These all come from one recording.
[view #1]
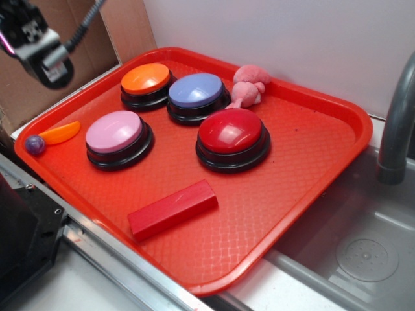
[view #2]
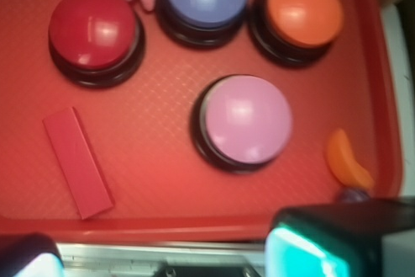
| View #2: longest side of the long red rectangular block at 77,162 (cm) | 9.6 |
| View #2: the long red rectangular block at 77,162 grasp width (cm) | 3.1 |
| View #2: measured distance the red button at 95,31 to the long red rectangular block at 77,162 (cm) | 11.2 |
